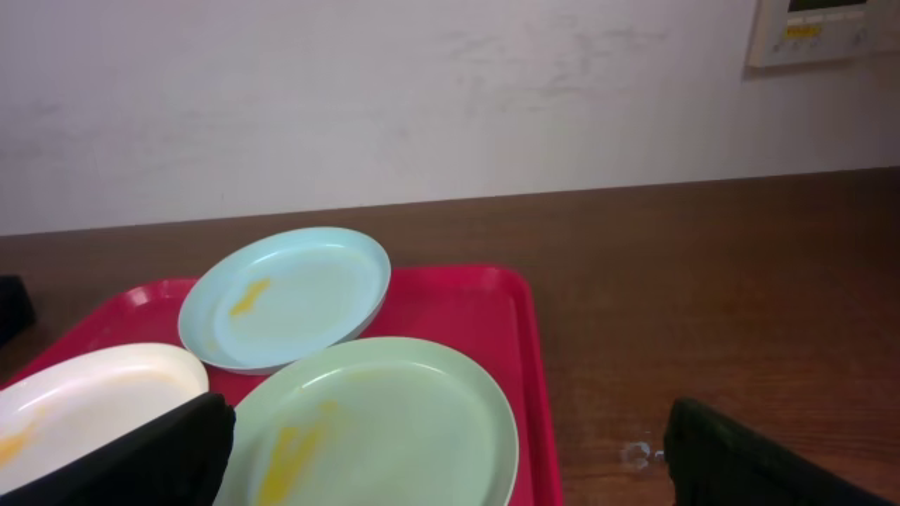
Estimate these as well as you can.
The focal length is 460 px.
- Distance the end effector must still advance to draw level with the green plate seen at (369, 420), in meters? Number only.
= 0.155
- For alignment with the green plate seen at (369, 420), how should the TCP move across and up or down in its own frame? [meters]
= left 0.052; down 0.156
